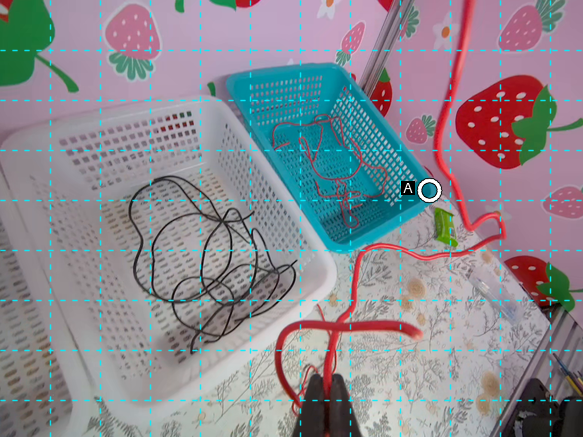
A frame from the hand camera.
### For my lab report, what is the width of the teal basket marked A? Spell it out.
Three hundred forty-six millimetres.

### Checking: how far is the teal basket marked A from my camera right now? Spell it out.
Four hundred sixty-one millimetres.

